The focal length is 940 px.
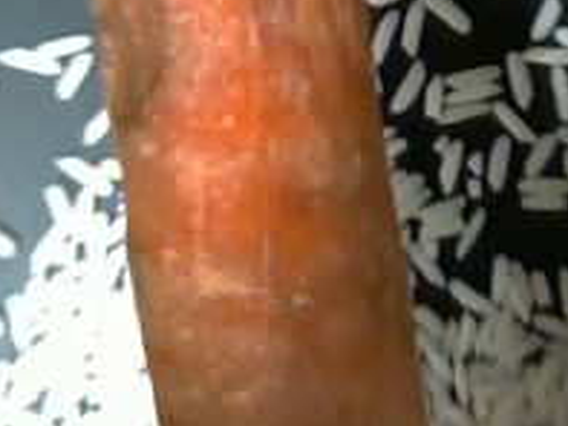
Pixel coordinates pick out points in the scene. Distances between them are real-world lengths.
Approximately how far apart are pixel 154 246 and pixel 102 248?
58mm

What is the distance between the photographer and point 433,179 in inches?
4.67

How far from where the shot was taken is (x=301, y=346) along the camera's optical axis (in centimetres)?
6.3

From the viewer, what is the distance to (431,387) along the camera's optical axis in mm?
123

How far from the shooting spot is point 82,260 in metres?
0.122

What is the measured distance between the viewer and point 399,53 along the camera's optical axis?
4.57 inches

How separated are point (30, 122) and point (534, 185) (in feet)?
0.208

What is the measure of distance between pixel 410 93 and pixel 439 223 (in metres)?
0.017

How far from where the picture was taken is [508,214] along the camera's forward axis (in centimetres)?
11.9

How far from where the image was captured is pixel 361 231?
65mm

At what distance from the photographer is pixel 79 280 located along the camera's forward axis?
4.80 inches

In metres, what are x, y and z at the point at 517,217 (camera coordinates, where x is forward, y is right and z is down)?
(0.119, 0.030, 0.001)

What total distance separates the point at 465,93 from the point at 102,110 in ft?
0.146

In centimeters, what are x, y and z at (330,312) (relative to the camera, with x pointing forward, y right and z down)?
(6.4, 0.3, 0.7)

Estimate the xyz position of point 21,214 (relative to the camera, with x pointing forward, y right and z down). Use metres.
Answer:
(0.121, -0.033, 0.000)

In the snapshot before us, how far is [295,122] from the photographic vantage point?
6.3 centimetres
